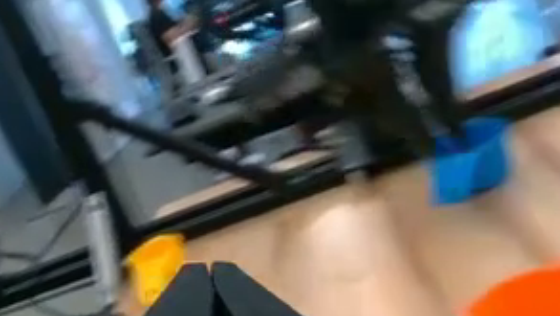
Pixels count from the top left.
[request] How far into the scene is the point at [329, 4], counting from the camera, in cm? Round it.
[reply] 37 cm
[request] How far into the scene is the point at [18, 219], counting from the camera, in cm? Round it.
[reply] 481 cm
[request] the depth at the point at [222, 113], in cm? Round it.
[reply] 114 cm
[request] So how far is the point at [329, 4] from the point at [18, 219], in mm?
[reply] 4971 mm
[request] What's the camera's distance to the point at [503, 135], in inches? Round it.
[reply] 25 in
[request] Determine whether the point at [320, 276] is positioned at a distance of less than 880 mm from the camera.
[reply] yes
